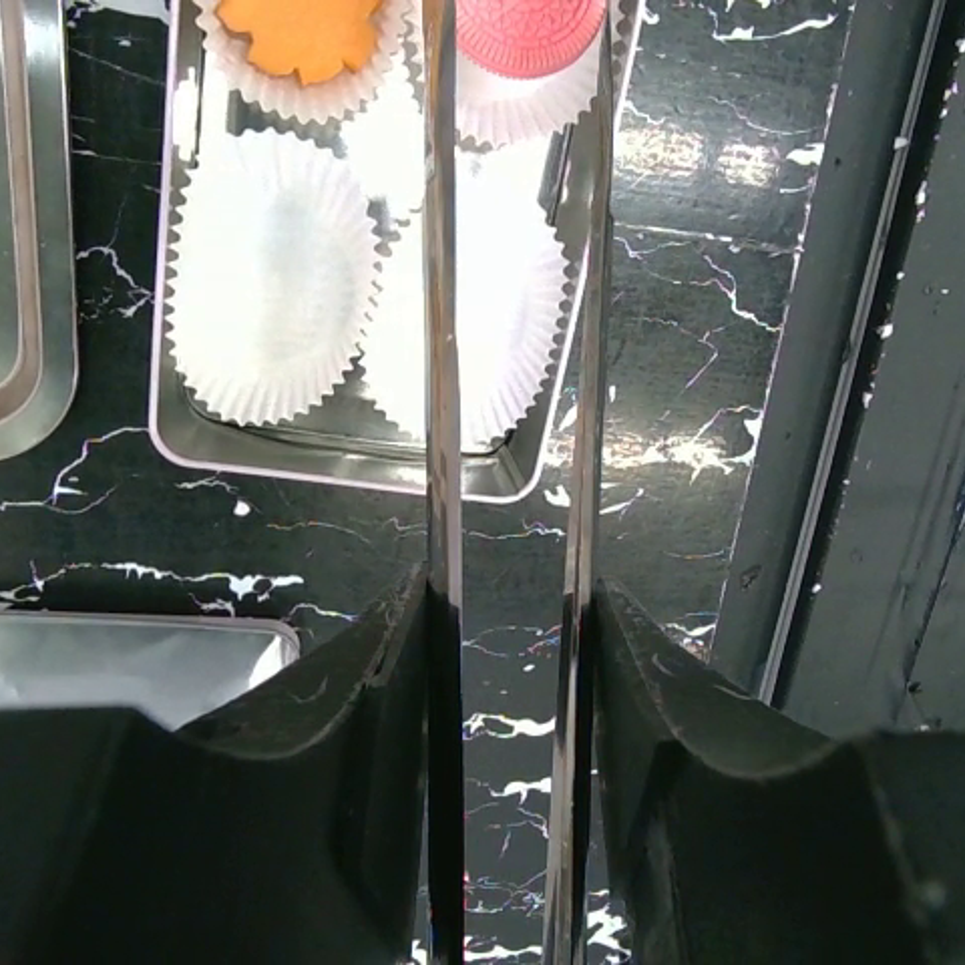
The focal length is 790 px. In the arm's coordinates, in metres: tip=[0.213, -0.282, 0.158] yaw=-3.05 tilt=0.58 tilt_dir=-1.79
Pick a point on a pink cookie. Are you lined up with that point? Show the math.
Pink cookie: at (515, 39)
Where the gripper would land: (452, 438)
Gap right in the picture ≈ 0.011 m
Gap up in the picture ≈ 0.108 m
Picture right, in the arm's axes = (cos(yaw), sin(yaw)) = (cos(-3.05), sin(-3.05)) = (-0.996, -0.091)
Picture up, in the arm's axes = (-sin(yaw), cos(yaw)) = (0.091, -0.996)
Move = gap right × picture right + gap up × picture up = 0.011 × (-0.996, -0.091) + 0.108 × (0.091, -0.996) = (-0.001, -0.109) m
New position = tip + move = (0.213, -0.282) + (-0.001, -0.109) = (0.212, -0.391) m
Length of the move = √((-0.001)² + (-0.109)²) = 0.109 m
Lined up (within 0.02 m)? 0.109 ≥ 0.02, so no
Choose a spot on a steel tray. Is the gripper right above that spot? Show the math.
Steel tray: at (340, 443)
Where the gripper would land: (452, 438)
Gap right in the picture ≈ -0.037 m
Gap up in the picture ≈ -0.006 m
Picture right, in the arm's axes = (cos(yaw), sin(yaw)) = (cos(-3.05), sin(-3.05)) = (-0.996, -0.091)
Picture up, in the arm's axes = (-sin(yaw), cos(yaw)) = (0.091, -0.996)
Move = gap right × picture right + gap up × picture up = -0.037 × (-0.996, -0.091) + (-0.006) × (0.091, -0.996) = (0.036, 0.009) m
New position = tip + move = (0.213, -0.282) + (0.036, 0.009) = (0.249, -0.273) m
Length of the move = √(0.036² + 0.009²) = 0.037 m
Lined up (within 0.02 m)? 0.037 ≥ 0.02, so no
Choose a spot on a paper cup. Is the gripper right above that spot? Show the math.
Paper cup: at (274, 262)
Where the gripper would land: (452, 438)
Gap right in the picture ≈ -0.051 m
Gap up in the picture ≈ 0.056 m
Picture right, in the arm's axes = (cos(yaw), sin(yaw)) = (cos(-3.05), sin(-3.05)) = (-0.996, -0.091)
Picture up, in the arm's axes = (-sin(yaw), cos(yaw)) = (0.091, -0.996)
Move = gap right × picture right + gap up × picture up = -0.051 × (-0.996, -0.091) + 0.056 × (0.091, -0.996) = (0.056, -0.051) m
New position = tip + move = (0.213, -0.282) + (0.056, -0.051) = (0.269, -0.333) m
Length of the move = √(0.056² + (-0.051)²) = 0.076 m
Lined up (within 0.02 m)? 0.076 ≥ 0.02, so no
